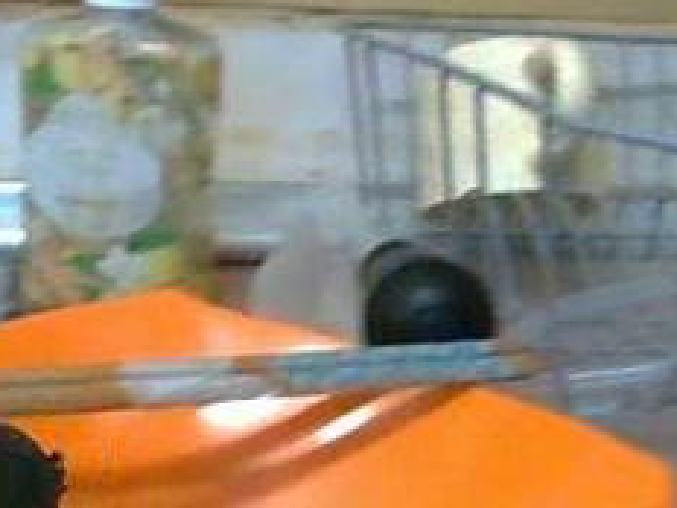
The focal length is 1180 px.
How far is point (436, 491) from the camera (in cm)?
29.7
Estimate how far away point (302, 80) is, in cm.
62.0
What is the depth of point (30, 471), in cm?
10.1
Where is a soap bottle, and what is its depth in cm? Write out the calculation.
Pixel: (118, 77)
Edge pixels: (21, 86), (217, 86)
Apparent span = 217 − 21 = 196 px
Actual span ≈ 8.0 cm
Depth = focal length × actual span ÷ apparent span = 1180 × 8.0 ÷ 196 = 48.2 cm
